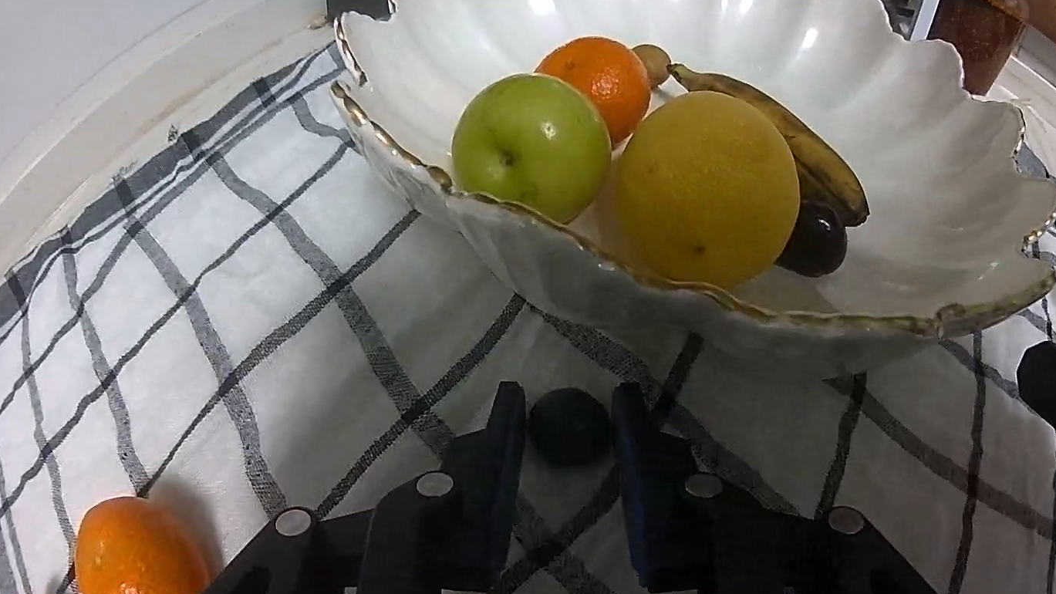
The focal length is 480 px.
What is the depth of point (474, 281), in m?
0.156
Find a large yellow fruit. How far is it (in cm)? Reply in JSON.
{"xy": [709, 192], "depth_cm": 11.0}
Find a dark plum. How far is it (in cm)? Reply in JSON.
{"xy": [817, 242], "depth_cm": 13.8}
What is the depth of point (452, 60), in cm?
19.3
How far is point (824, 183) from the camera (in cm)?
14.5
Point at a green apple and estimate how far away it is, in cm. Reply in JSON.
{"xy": [531, 147], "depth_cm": 12.6}
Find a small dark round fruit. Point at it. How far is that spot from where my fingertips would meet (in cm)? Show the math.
Where the fingertips would meet: pixel (567, 399), depth: about 13.1 cm
Small dark round fruit: pixel (571, 427), depth: about 11.4 cm
Forward = object depth - fingertip depth = 11.4 - 13.1 = -1.7 cm
Right of the fingertips: about 0.1 cm
Down from the fingertips: about 0.3 cm
Distance = sqrt(forward^2 + right^2 + down^2) = sqrt((-1.7)^2 + 0.1^2 + 0.3^2) = 1.7 cm
